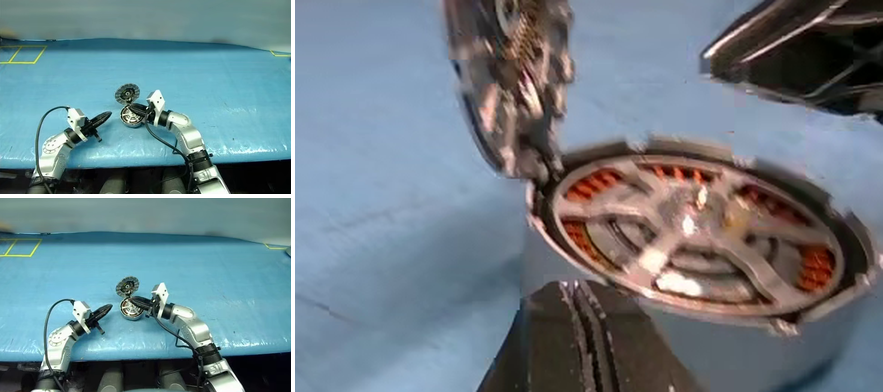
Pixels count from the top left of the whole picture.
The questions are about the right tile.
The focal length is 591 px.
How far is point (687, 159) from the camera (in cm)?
19.6
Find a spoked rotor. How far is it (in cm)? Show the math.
Pixel: (699, 228)
Edges: (554, 214), (843, 256)
Size in pixels = √((843 - 554)² + (256 - 214)²) = 292 px
Actual size ≈ 7.9 cm
Distance = focal length · actual size / size in pixels = 591 · 7.9 / 292 = 16.0 cm
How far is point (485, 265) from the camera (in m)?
0.192
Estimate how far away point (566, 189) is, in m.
0.177
